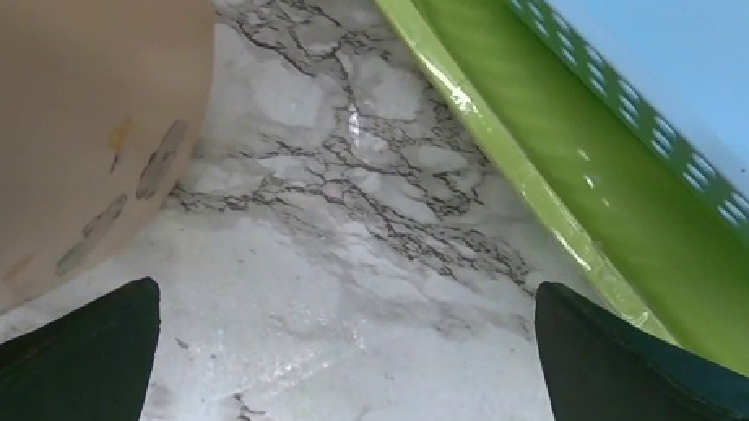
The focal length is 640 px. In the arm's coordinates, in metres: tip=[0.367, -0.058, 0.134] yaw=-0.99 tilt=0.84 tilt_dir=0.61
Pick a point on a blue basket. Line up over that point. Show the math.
Blue basket: pixel (710, 13)
Going straight down, the gripper lands at: (367, 251)
Error right in the picture: about 0.130 m
Error up in the picture: about 0.092 m
Picture right, in the arm's axes = (cos(yaw), sin(yaw)) = (cos(-0.99), sin(-0.99)) = (0.549, -0.836)
Picture up, in the arm's axes = (-sin(yaw), cos(yaw)) = (0.836, 0.549)
Move = error right * picture right + error up * picture up = 0.130 * (0.549, -0.836) + 0.092 * (0.836, 0.549) = (0.148, -0.058) m
Goal = tip + move = (0.367, -0.058) + (0.148, -0.058) = (0.515, -0.116) m
Distance to move = sqrt(0.148^2 + (-0.058)^2) = 0.159 m
Lined up before the move (within 0.02 m)? 0.159 >= 0.02, so no
